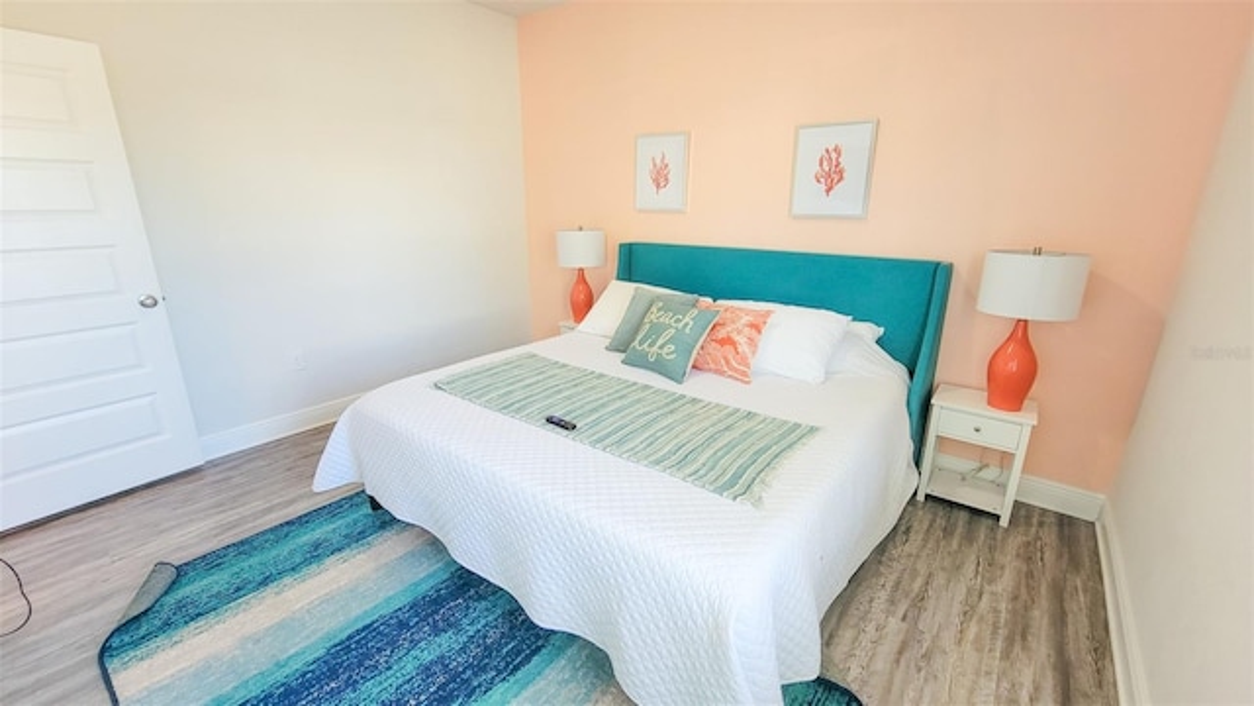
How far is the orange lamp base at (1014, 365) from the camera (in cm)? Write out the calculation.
Edge pixels: (1016, 319), (1013, 412)
Real size ≈ 39.2 cm
Size in the image = √((1016 - 1013)² + (412 - 319)²) = 93 px
Focal length ≈ 530 px
Depth = focal length × real size / size in the image = 530 × 39.2 / 93 = 223.4 cm
